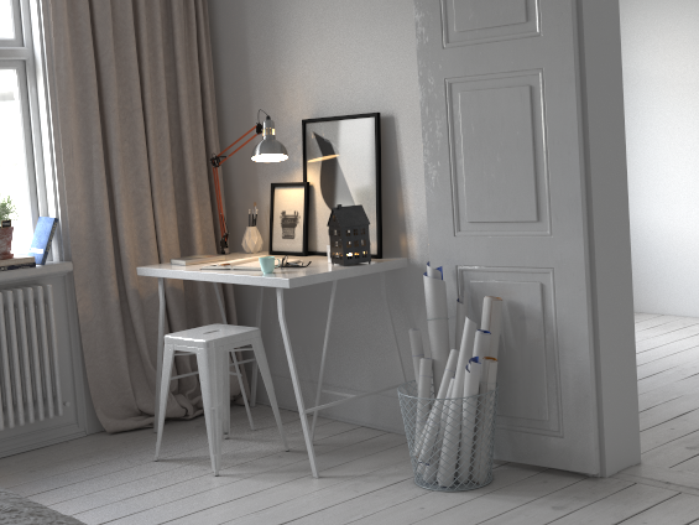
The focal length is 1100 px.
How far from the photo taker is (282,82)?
5094mm

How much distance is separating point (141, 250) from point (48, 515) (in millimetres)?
3008

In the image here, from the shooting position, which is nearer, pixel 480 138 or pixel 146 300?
pixel 480 138

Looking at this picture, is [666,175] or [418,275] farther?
[666,175]

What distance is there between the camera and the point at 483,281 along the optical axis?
4.18 m

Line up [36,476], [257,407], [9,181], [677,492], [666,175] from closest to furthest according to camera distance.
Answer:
[677,492], [36,476], [9,181], [257,407], [666,175]

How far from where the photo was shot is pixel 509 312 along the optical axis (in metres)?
4.13

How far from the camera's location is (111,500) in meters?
4.13

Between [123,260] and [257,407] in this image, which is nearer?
[123,260]

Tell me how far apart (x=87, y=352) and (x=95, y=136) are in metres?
0.99

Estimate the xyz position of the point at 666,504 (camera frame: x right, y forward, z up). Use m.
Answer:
(1.06, 3.71, -0.81)

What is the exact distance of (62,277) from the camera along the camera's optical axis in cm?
503

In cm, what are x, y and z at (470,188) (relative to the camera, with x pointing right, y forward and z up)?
(46, 416, 28)

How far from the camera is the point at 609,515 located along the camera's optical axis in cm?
365

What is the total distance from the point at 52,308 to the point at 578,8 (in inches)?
102

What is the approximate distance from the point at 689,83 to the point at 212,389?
13.2ft

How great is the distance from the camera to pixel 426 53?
4.21m

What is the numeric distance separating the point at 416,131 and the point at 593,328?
1112 mm

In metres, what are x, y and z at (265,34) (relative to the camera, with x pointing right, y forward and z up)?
(-0.40, 5.14, 1.08)

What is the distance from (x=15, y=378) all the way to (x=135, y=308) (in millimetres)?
628

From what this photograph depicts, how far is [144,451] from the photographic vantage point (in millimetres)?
4782

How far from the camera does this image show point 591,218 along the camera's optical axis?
393cm

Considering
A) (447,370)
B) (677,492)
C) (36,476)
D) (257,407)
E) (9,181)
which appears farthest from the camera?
(257,407)
